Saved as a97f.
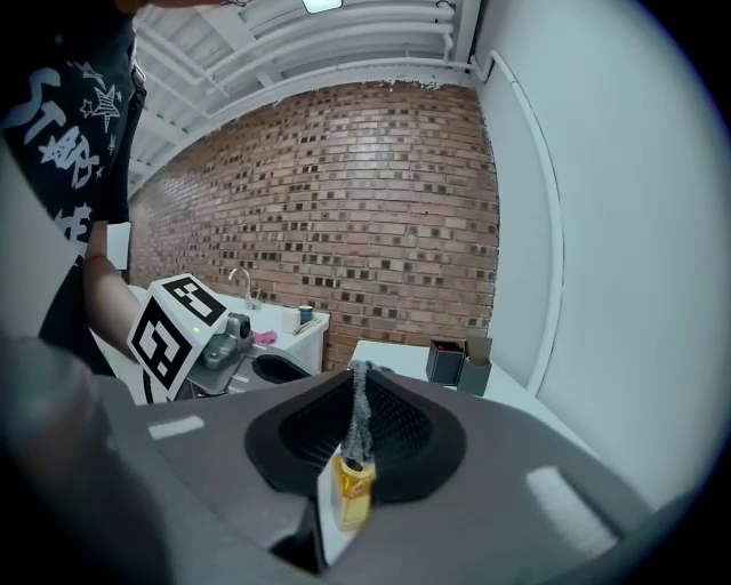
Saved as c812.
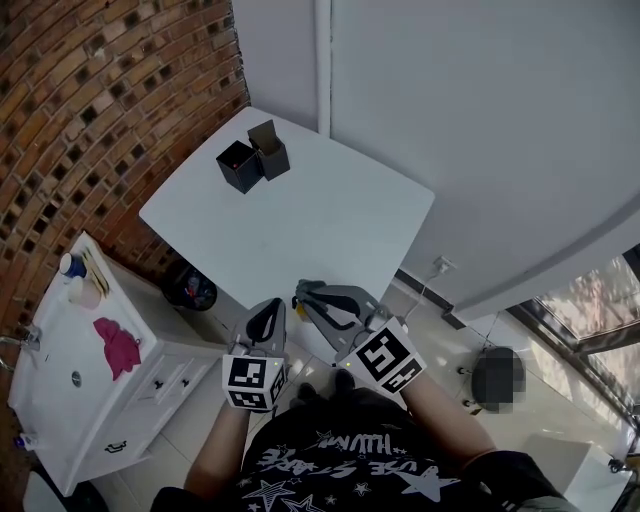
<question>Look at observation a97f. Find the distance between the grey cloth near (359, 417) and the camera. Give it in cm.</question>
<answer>9.0 cm</answer>
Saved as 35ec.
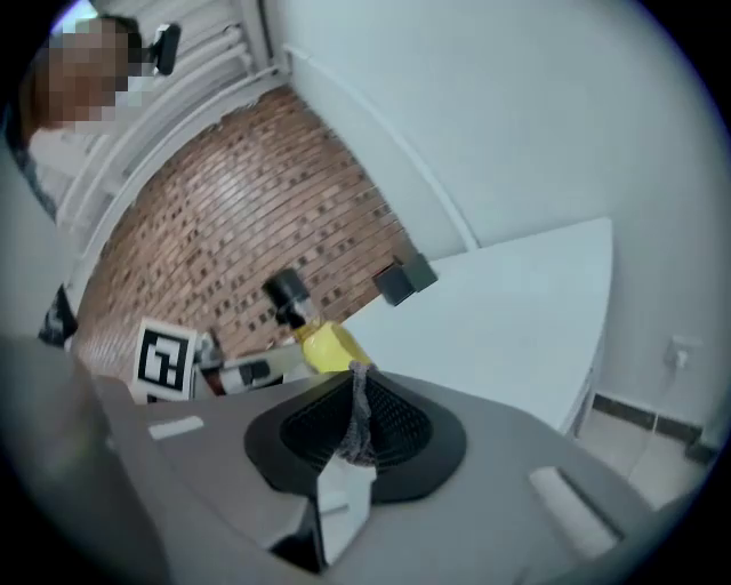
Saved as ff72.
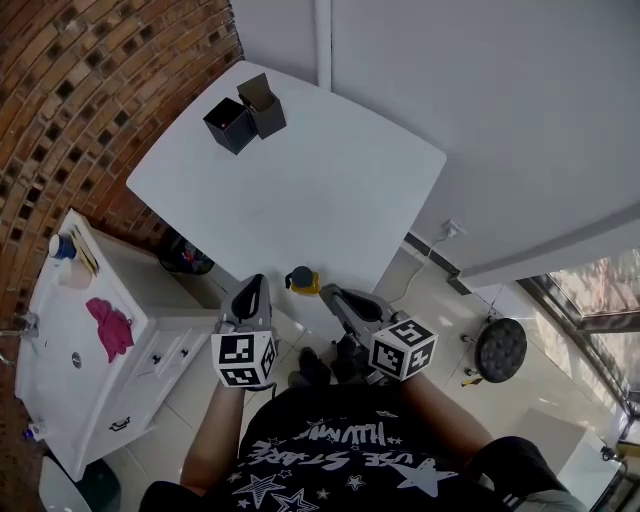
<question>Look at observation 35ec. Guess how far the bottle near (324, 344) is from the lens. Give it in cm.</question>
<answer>12.7 cm</answer>
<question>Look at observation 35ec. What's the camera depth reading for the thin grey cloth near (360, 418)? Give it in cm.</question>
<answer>9.3 cm</answer>
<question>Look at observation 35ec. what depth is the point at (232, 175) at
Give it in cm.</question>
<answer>73.0 cm</answer>
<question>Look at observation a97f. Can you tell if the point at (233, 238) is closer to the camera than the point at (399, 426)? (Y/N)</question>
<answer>N</answer>
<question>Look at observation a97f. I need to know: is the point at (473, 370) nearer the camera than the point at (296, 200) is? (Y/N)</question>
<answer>Y</answer>
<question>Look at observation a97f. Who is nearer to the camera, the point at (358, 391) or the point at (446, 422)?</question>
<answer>the point at (446, 422)</answer>
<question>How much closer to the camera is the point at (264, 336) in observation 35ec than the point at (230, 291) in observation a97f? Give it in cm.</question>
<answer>19.0 cm</answer>
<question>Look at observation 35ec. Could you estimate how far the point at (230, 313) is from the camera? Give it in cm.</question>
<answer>76.2 cm</answer>
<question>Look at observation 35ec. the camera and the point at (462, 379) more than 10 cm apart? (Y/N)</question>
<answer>Y</answer>
